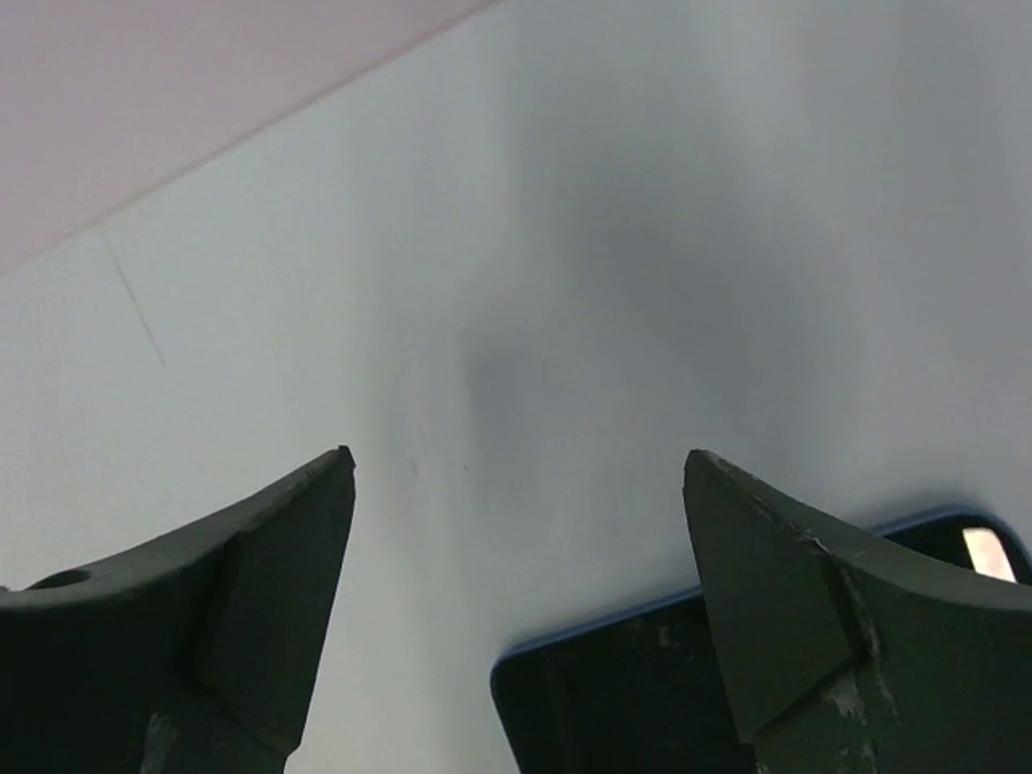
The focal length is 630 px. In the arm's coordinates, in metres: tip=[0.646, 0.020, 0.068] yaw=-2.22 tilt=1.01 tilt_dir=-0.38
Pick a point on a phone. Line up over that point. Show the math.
Phone: pixel (645, 694)
Where the gripper would land: (580, 455)
Error right in the image ≈ 0.019 m
Error up in the image ≈ -0.068 m
Image right, in the arm's axes = (cos(yaw), sin(yaw)) = (cos(-2.22), sin(-2.22)) = (-0.605, -0.797)
Image up, in the arm's axes = (-sin(yaw), cos(yaw)) = (0.797, -0.605)
Move = error right · image right + error up · image up = 0.019 · (-0.605, -0.797) + (-0.068) · (0.797, -0.605) = (-0.066, 0.026) m
Target = tip + move = (0.646, 0.020) + (-0.066, 0.026) = (0.580, 0.046) m
Distance to move = √((-0.066)² + 0.026²) = 0.071 m
Lined up before the move (within 0.02 m)? 0.071 ≥ 0.02, so no
